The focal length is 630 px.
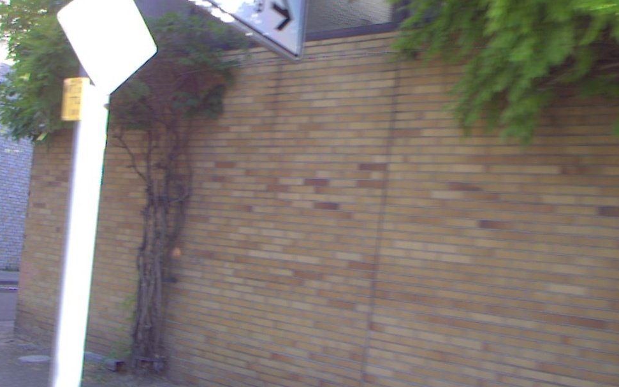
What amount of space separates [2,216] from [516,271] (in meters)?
15.4

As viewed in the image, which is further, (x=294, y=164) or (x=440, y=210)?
(x=294, y=164)

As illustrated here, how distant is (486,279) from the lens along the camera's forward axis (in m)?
4.14

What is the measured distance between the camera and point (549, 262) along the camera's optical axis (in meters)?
3.93

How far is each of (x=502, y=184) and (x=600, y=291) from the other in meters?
0.89

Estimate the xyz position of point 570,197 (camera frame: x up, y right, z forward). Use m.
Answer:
(-0.03, 1.61, 3.92)

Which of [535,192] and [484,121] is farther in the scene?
[484,121]

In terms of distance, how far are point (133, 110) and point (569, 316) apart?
4033mm

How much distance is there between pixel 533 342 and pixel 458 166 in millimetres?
1234

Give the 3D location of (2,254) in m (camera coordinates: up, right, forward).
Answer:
(-1.54, -8.03, 16.30)

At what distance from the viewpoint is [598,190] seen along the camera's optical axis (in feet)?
12.6

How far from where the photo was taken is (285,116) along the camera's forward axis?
5.24 m

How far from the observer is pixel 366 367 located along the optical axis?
4.48 metres

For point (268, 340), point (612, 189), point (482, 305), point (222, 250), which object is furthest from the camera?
point (222, 250)

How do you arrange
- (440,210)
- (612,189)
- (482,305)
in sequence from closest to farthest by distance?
(612,189) → (482,305) → (440,210)

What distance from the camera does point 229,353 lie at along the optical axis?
519 centimetres

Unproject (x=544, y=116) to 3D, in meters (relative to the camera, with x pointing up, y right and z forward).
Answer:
(0.46, 1.49, 4.07)

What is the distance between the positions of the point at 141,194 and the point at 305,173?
1890 millimetres

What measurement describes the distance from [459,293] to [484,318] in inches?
9.2

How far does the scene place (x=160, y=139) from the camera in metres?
6.01

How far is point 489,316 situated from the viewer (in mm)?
4063

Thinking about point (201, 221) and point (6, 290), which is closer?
point (201, 221)

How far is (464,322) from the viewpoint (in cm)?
418
